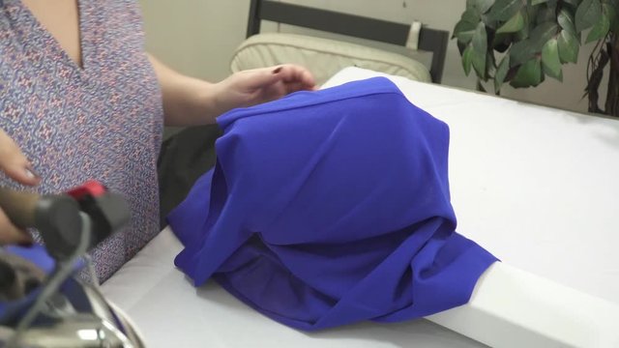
longest side of the green leaf at [480, 49]	10 cm
est. length of the beige cushion at [323, 56]	46 cm
the beige cushion at [323, 56] range from camera	210 cm
3D distance between the green leaf at [480, 49] and the beige cushion at [323, 56]	48 cm
